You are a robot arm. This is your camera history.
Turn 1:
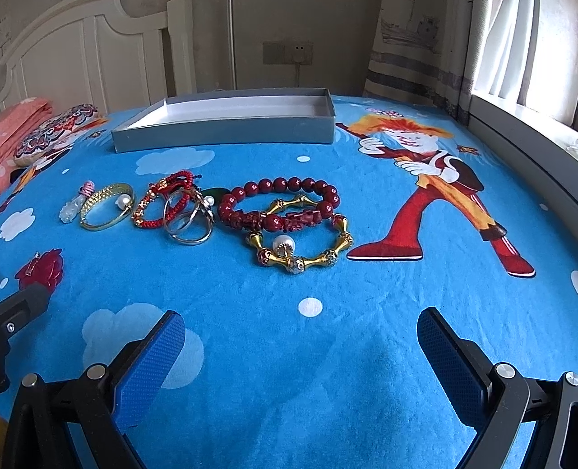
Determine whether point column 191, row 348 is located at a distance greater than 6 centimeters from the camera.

yes

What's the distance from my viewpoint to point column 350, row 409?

10.1 centimeters

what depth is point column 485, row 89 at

39.8 centimeters

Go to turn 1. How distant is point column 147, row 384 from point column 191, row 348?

5.1 centimeters

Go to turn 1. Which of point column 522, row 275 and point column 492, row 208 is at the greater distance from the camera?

point column 492, row 208

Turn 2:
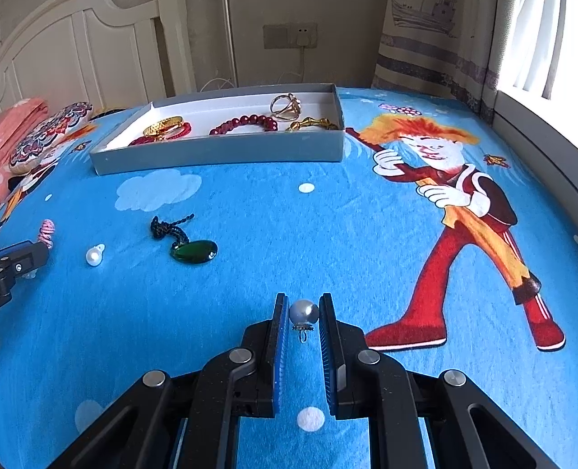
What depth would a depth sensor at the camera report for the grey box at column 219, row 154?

25.6 centimeters

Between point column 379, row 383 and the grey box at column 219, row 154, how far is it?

24.4 centimeters

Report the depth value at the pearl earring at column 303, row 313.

11.4 centimeters

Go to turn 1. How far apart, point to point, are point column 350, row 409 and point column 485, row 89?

60.1 centimeters

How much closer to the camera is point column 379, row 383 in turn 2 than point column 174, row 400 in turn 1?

4.4 centimeters

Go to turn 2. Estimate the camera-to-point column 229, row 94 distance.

37.1 centimeters

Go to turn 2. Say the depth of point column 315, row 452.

9.7 centimeters

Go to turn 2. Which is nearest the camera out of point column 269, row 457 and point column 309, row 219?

point column 269, row 457

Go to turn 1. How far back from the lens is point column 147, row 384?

7.5 centimeters

